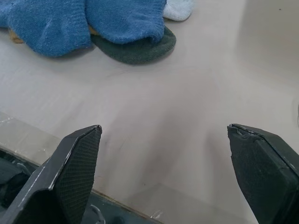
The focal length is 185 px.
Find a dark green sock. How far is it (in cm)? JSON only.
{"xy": [140, 49], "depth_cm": 16.0}
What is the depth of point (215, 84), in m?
0.155
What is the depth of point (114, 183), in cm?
11.1
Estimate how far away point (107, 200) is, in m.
0.111
